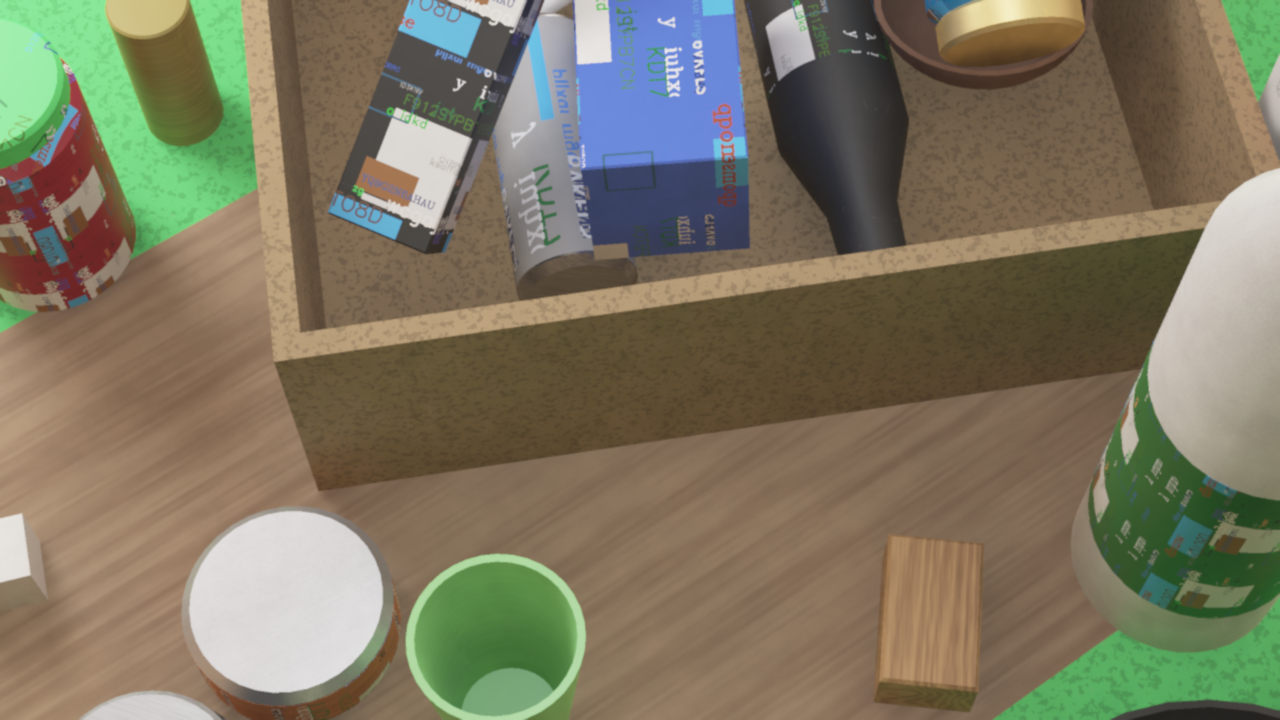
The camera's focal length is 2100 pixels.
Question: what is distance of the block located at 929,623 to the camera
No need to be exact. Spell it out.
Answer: Eighty-four centimetres.

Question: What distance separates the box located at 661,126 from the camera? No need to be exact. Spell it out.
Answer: Eighty-three centimetres.

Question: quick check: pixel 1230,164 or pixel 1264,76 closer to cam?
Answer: Pixel 1230,164.

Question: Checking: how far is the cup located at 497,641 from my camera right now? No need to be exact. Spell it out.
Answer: Eighty-four centimetres.

